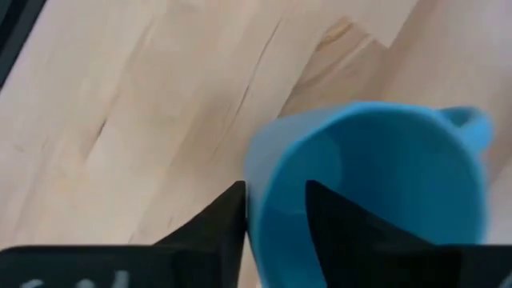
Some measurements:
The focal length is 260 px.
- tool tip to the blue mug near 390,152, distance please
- 2.4 in
